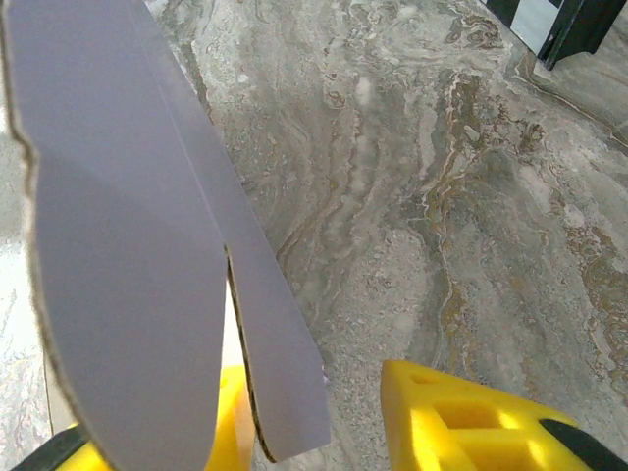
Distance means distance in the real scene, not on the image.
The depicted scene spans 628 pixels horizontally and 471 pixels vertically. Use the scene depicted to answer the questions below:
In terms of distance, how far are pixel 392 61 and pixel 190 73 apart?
0.629ft

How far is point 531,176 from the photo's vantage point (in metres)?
0.27

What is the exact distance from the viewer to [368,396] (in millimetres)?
221

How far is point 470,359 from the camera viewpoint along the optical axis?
0.22m

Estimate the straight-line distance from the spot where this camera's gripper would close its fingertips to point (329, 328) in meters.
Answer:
0.15

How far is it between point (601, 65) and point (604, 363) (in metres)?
0.24

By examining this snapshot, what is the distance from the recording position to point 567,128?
0.936 ft

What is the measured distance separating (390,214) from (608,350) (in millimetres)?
151

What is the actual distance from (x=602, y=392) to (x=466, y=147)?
7.00 inches

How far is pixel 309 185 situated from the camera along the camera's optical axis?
29.2cm

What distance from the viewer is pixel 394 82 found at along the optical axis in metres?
0.33

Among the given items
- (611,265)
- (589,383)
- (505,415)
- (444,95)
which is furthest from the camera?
(444,95)

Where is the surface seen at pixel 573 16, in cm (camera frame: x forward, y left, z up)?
(27.5, -18.7, 15.9)

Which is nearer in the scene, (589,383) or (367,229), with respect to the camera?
(589,383)

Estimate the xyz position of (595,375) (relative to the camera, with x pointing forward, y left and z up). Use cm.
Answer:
(21.1, -15.6, -7.8)

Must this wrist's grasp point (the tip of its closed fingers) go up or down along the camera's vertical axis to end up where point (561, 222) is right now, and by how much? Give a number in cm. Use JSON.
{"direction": "up", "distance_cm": 4.5}

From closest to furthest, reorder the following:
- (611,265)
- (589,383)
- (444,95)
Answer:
(589,383), (611,265), (444,95)

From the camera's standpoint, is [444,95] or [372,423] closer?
[372,423]

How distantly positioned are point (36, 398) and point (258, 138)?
0.24 metres

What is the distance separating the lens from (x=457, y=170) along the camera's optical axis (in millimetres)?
281

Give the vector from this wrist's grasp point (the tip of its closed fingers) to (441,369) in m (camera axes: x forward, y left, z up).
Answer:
(0.129, -0.072, -0.042)

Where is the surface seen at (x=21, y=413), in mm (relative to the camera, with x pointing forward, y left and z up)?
(242, 188, -113)

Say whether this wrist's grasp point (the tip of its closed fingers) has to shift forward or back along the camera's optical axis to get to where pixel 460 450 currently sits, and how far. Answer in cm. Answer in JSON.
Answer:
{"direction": "back", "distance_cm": 3.7}

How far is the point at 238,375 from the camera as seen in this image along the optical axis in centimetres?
8.3

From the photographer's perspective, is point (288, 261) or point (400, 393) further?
point (288, 261)

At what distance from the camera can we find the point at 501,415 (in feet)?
0.21

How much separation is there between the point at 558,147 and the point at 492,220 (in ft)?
0.27
